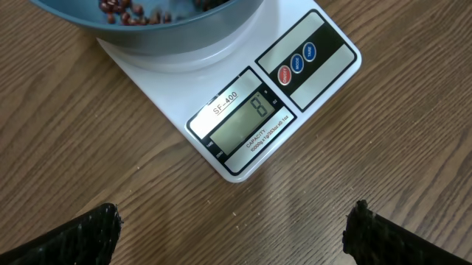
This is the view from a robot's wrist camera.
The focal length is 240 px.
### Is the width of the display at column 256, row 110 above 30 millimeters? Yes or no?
No.

